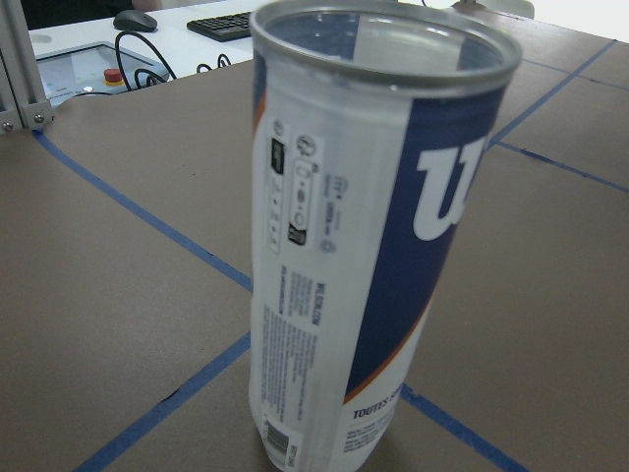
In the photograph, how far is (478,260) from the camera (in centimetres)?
38.8

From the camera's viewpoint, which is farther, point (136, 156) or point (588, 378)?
point (136, 156)

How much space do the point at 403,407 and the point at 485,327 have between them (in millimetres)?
97

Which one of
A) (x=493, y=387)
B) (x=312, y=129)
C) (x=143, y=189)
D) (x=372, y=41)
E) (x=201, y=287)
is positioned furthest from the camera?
(x=143, y=189)

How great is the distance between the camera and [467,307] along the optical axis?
34.3 cm

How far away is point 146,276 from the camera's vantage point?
0.34 meters

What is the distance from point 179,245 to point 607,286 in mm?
353

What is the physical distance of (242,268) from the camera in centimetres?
35.4

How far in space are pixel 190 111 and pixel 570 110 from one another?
1.815 feet

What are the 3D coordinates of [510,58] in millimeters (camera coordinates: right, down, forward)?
(53, -48, 122)

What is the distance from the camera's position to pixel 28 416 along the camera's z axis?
0.816ft

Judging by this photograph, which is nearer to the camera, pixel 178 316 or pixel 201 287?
pixel 178 316

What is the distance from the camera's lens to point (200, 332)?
0.994ft

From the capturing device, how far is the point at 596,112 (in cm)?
68.7

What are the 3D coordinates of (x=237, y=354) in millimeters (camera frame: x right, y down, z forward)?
(-49, 75, 292)

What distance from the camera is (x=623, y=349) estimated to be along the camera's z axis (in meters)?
0.32

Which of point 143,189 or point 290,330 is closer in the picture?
point 290,330

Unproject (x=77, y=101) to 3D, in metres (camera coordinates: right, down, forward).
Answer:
(-0.287, -0.165, 0.550)

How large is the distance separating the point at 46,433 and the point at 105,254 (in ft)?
0.48

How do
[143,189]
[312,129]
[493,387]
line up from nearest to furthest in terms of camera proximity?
[312,129] < [493,387] < [143,189]

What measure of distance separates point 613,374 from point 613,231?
7.42 inches

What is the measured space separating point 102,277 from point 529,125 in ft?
1.86

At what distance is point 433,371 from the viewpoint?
29.5cm
